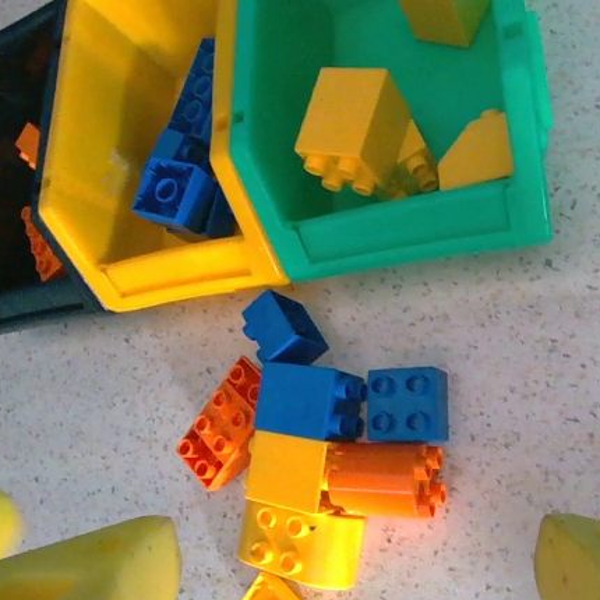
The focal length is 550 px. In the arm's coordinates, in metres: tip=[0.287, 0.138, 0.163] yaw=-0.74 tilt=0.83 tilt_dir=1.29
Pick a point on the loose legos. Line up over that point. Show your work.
Loose legos: at (318, 461)
Where the gripper would land: (517, 507)
Offset right in the picture: about -0.076 m
Offset up in the picture: about 0.020 m
Picture right, in the arm's axes = (cos(yaw), sin(yaw)) = (cos(-0.74), sin(-0.74)) = (0.738, -0.674)
Picture up, in the arm's axes = (-sin(yaw), cos(yaw)) = (0.674, 0.738)
Move = offset right * picture right + offset up * picture up = -0.076 * (0.738, -0.674) + 0.020 * (0.674, 0.738) = (-0.043, 0.066) m
Target = tip + move = (0.287, 0.138) + (-0.043, 0.066) = (0.244, 0.204) m
Length of the move = sqrt((-0.043)^2 + 0.066^2) = 0.079 m
Lined up already (within 0.02 m)? 0.079 >= 0.02, so no
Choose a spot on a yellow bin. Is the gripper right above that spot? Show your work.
Yellow bin: at (165, 289)
Where the gripper would land: (517, 507)
Offset right in the picture: about -0.165 m
Offset up in the picture: about 0.111 m
Picture right, in the arm's axes = (cos(yaw), sin(yaw)) = (cos(-0.74), sin(-0.74)) = (0.738, -0.674)
Picture up, in the arm's axes = (-sin(yaw), cos(yaw)) = (0.674, 0.738)
Move = offset right * picture right + offset up * picture up = -0.165 * (0.738, -0.674) + 0.111 * (0.674, 0.738) = (-0.047, 0.193) m
Target = tip + move = (0.287, 0.138) + (-0.047, 0.193) = (0.240, 0.331) m
Length of the move = sqrt((-0.047)^2 + 0.193^2) = 0.199 m
Lined up (within 0.02 m)? 0.199 >= 0.02, so no
